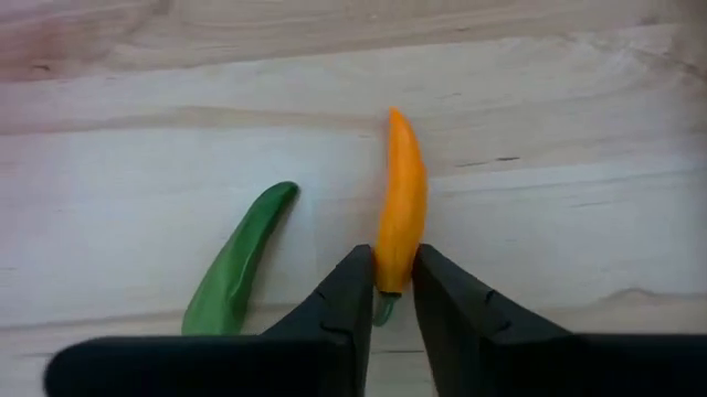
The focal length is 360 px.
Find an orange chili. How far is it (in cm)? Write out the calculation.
Location: (400, 199)
Edge pixels: (390, 316), (411, 126)
Apparent span = √((411 - 390)² + (316 - 126)²) = 191 px
Real span ≈ 5.6 cm
Distance = focal length · real span / apparent span = 360 · 5.6 / 191 = 10.6 cm
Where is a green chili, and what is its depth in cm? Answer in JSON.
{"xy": [238, 261], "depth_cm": 10.1}
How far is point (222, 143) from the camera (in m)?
0.116
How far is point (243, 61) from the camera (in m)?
0.118
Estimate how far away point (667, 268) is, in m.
0.110
